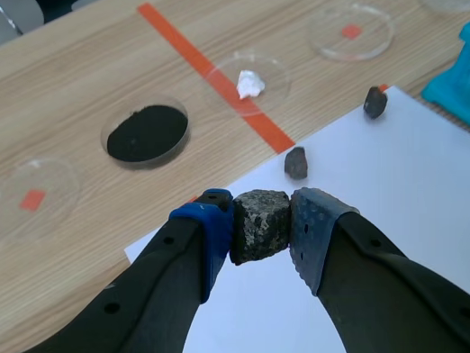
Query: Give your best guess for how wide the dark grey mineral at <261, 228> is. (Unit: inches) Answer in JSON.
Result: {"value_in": 0.9}
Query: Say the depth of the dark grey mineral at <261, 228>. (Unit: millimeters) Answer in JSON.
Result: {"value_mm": 137}
